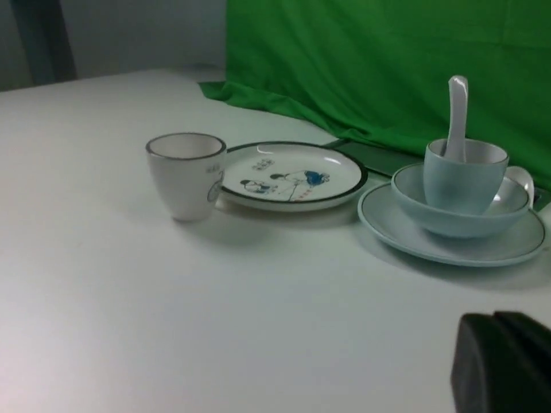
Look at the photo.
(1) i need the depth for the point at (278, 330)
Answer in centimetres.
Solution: 38.2 cm
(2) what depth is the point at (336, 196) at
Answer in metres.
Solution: 0.538 m
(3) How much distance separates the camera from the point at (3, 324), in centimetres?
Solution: 38.7 cm
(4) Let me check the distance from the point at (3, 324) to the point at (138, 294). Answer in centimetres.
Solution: 9.5 cm
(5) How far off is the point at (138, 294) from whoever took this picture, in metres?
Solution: 0.420 m
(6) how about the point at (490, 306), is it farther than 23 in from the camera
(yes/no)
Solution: No
